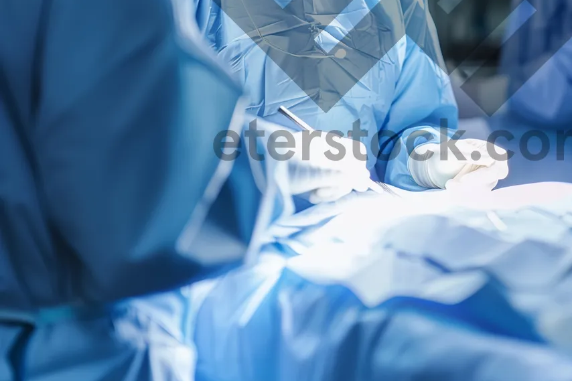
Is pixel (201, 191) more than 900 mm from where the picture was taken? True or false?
True
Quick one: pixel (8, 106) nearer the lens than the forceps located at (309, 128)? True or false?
True
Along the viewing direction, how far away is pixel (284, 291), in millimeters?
Approx. 1642 mm
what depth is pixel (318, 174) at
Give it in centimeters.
Approx. 174.1 cm
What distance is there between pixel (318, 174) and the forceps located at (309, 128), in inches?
Approx. 7.0 in
